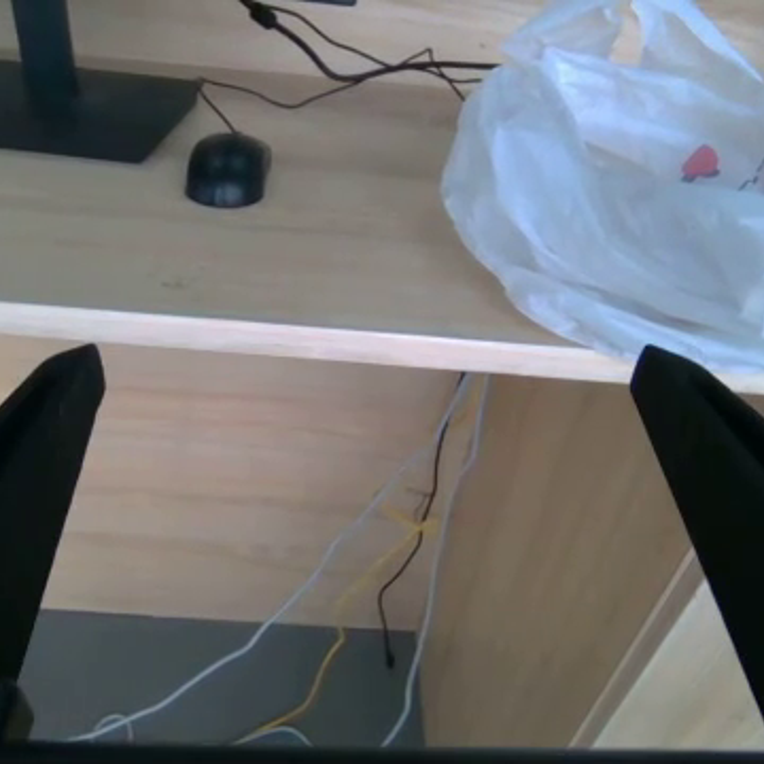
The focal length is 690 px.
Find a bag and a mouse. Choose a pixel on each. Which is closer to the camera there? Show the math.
Bag: at (688, 219), depth ≈ 27.8 cm
Mouse: at (230, 158), depth ≈ 46.1 cm
Comparison: 27.8 < 46.1
Closer: bag
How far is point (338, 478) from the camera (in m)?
1.063
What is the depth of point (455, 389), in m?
0.955
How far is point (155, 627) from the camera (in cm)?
123.1
